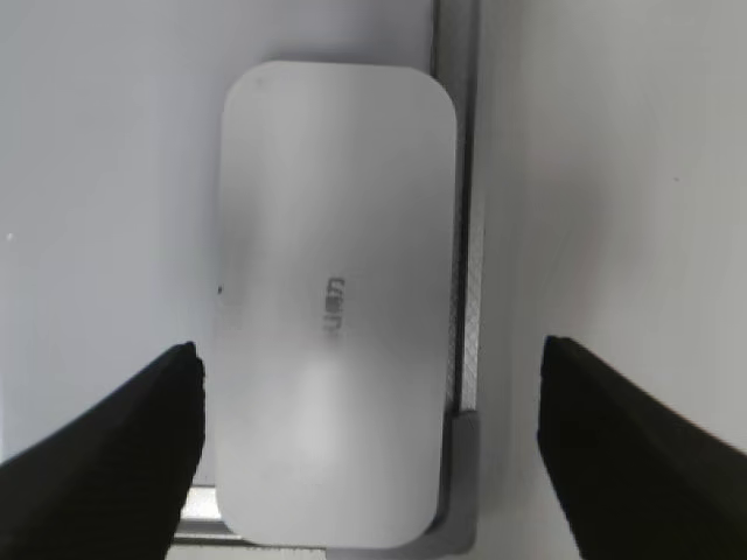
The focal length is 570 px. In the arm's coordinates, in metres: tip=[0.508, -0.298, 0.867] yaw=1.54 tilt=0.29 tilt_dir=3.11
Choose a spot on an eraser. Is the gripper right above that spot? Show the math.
Eraser: pixel (333, 303)
Spot straight below the gripper: (368, 338)
Error right in the image ~ -0.009 m
Error up in the image ~ 0.010 m
Image right, in the arm's axes = (cos(yaw), sin(yaw)) = (cos(1.54), sin(1.54)) = (0.031, 1.000)
Image up, in the arm's axes = (-sin(yaw), cos(yaw)) = (-1.000, 0.031)
Move = error right * image right + error up * image up = -0.009 * (0.031, 1.000) + 0.010 * (-1.000, 0.031) = (-0.010, -0.009) m
Target = tip + move = (0.508, -0.298) + (-0.010, -0.009) = (0.498, -0.307) m
Distance to move = sqrt((-0.010)**2 + (-0.009)**2) = 0.013 m
Lined up (within 0.02 m)? 0.013 < 0.02, so yes
